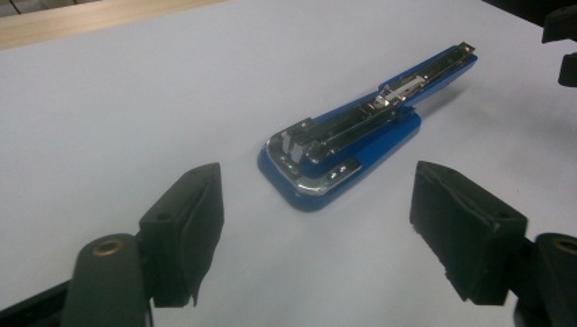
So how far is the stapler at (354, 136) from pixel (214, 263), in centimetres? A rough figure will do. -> 12
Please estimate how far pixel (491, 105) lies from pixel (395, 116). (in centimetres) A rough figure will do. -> 13
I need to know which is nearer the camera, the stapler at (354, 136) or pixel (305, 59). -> stapler at (354, 136)
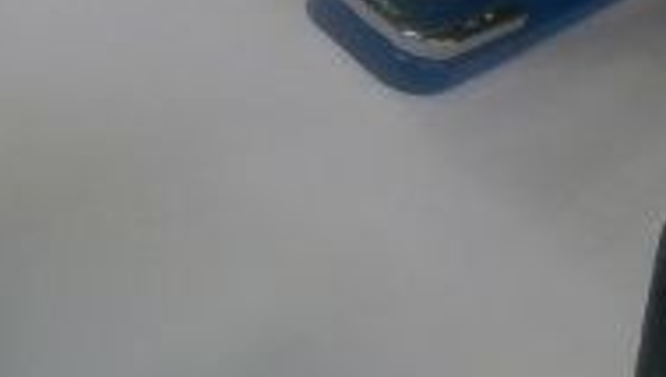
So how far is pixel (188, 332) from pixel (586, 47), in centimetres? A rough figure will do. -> 18
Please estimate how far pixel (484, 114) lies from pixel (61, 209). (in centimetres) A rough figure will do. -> 13
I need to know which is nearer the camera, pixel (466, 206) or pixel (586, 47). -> pixel (466, 206)
